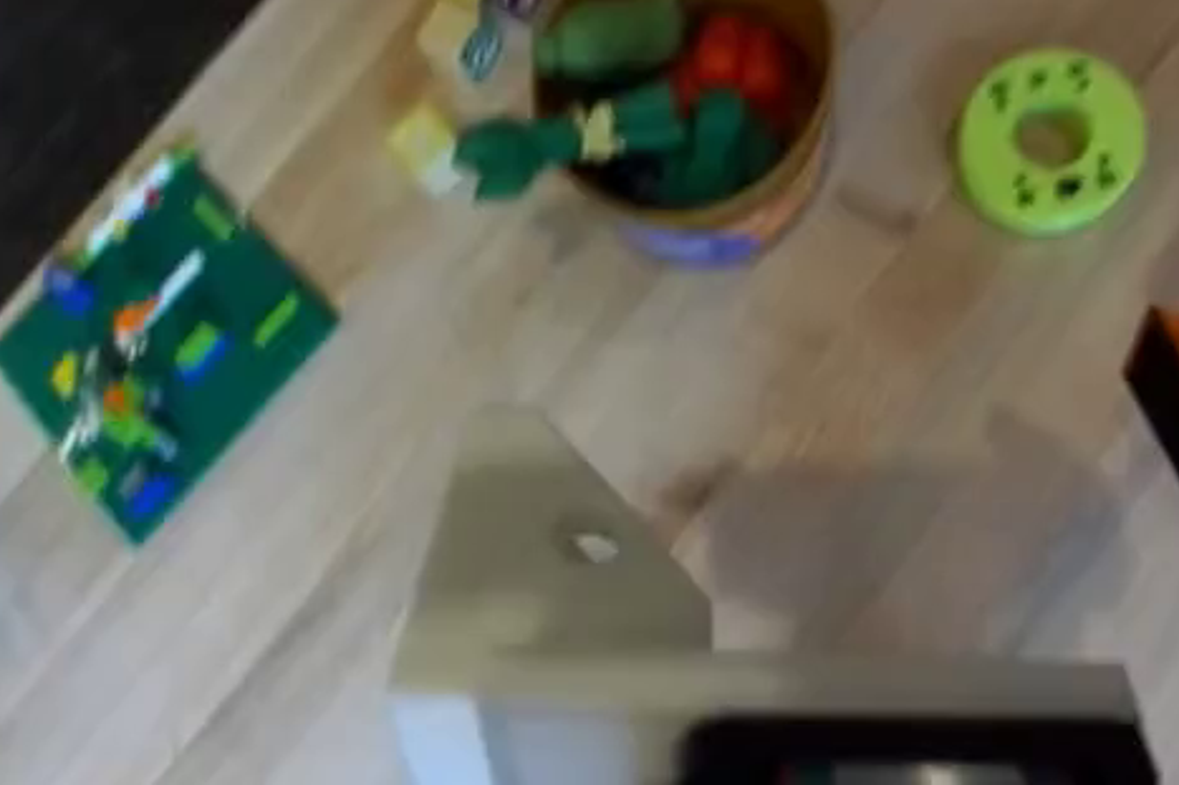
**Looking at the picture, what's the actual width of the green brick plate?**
16.4 centimeters.

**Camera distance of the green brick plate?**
52.7 centimeters.

